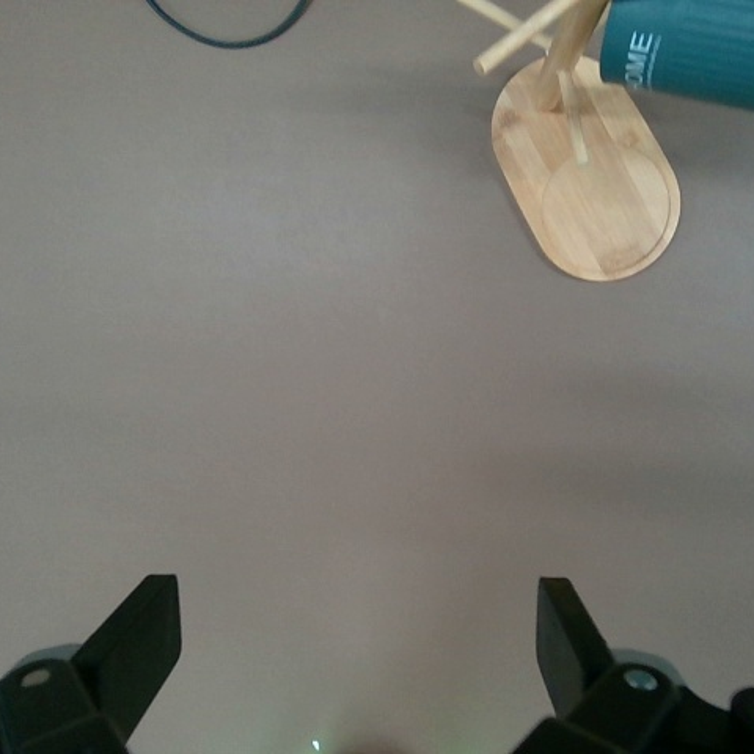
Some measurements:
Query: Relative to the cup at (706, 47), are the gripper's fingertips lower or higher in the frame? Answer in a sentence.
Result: The gripper's fingertips are lower in the frame.
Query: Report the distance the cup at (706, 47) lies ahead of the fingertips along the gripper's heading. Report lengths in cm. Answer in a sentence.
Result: Looking down the gripper's axis, the fingertips are behind the cup at (706, 47) by 20cm.
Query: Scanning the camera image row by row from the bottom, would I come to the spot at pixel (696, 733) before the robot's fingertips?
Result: Yes.
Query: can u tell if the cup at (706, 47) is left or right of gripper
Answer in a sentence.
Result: Compared with the jaws, the cup at (706, 47) is off to the right.
